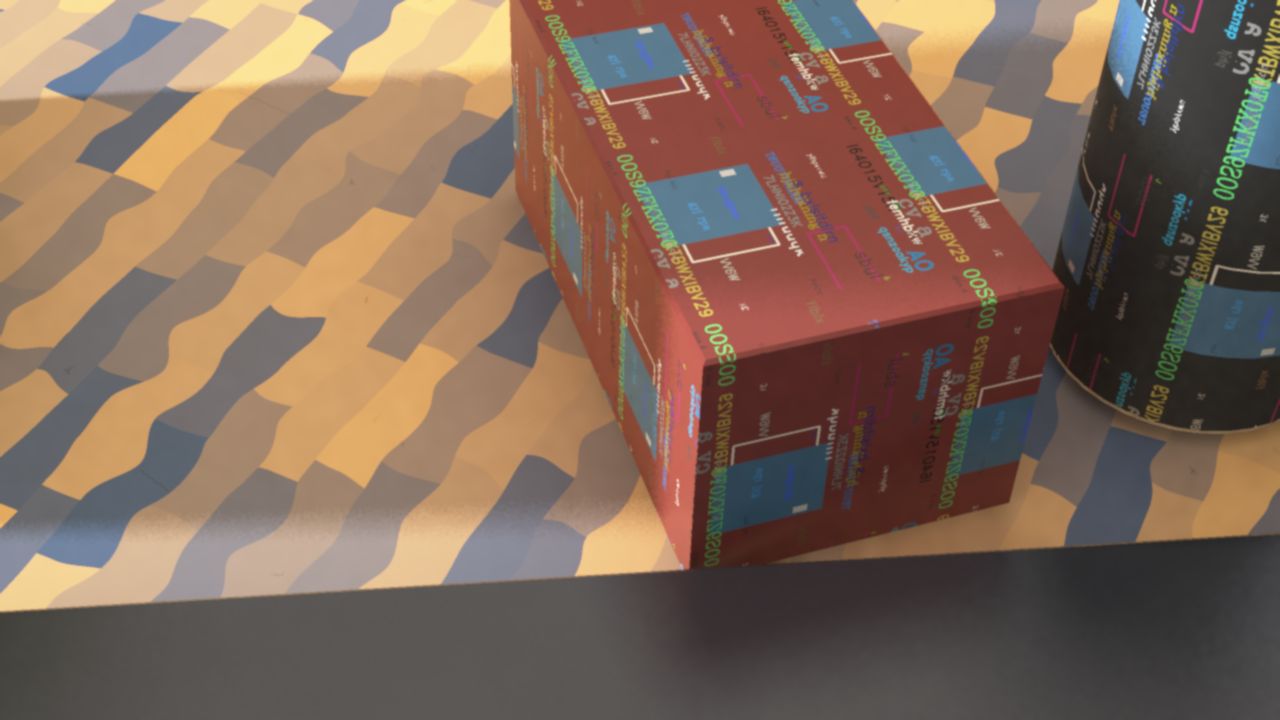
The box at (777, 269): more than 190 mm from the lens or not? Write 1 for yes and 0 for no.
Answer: 1
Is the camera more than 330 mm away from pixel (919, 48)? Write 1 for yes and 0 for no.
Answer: 1
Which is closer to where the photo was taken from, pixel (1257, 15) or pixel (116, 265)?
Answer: Pixel (1257, 15)
